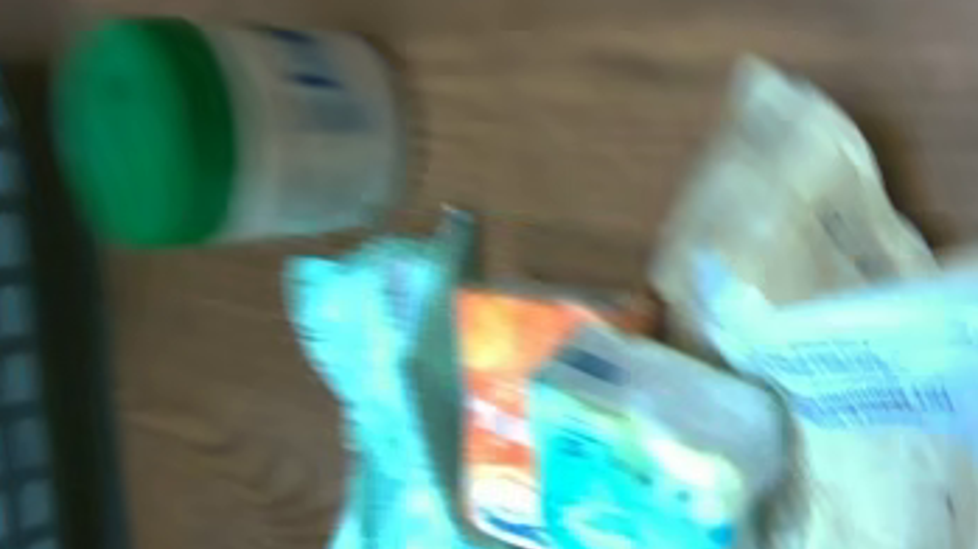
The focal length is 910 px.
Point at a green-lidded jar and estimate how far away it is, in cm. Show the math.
Pixel: (225, 121)
Edge pixels: (228, 29), (228, 239)
Apparent span = 239 − 29 = 210 px
Real span ≈ 6.0 cm
Distance = focal length × real span / apparent span = 910 × 6.0 / 210 = 26.0 cm
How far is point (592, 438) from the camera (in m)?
0.185
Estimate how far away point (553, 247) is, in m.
0.268
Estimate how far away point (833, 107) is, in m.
0.191
